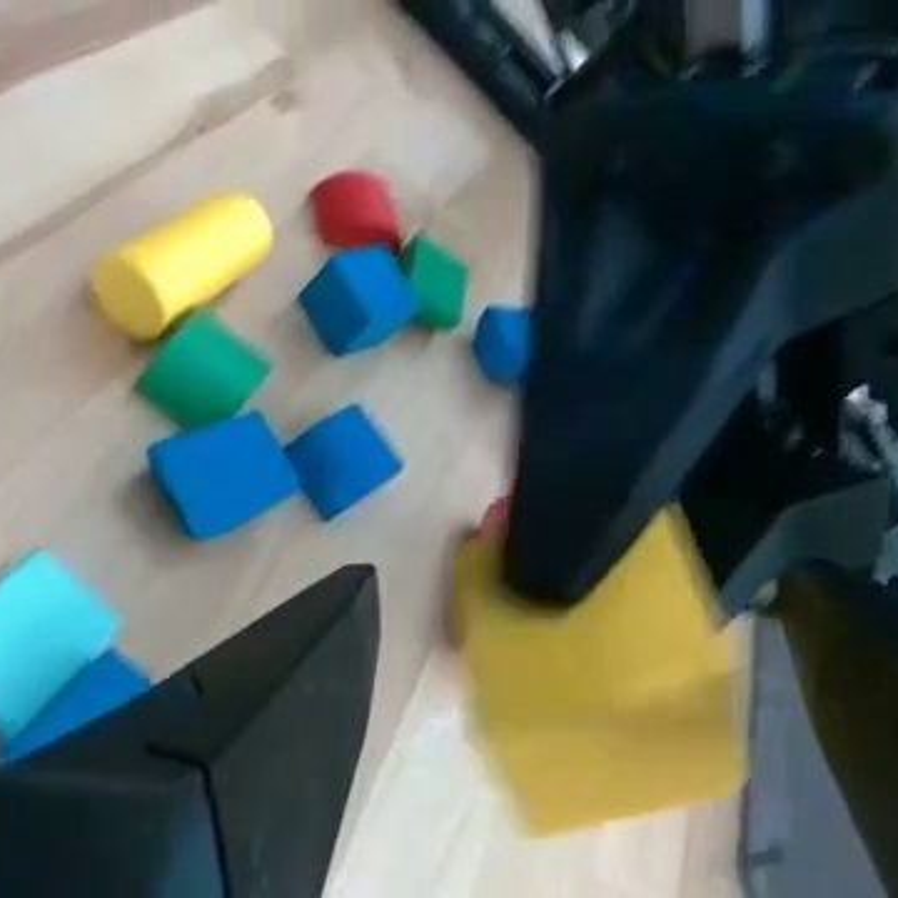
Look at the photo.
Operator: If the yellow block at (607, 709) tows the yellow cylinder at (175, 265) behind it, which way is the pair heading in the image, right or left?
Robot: Right.
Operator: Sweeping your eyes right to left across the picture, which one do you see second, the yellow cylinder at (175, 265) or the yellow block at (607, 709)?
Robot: The yellow cylinder.
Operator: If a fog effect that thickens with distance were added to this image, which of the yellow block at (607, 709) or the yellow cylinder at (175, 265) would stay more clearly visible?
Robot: The yellow block.
